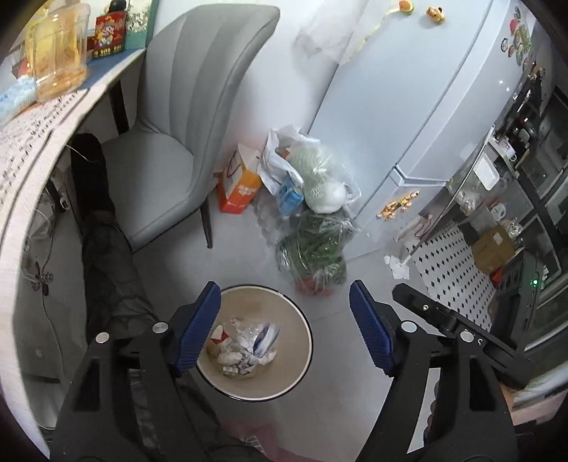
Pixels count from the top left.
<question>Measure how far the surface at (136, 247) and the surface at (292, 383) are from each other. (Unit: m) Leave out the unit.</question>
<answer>0.438</answer>
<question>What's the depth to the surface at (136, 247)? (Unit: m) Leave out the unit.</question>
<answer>0.413</answer>
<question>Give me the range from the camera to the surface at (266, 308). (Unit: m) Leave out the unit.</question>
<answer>0.492</answer>
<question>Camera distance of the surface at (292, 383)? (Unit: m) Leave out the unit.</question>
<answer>0.345</answer>
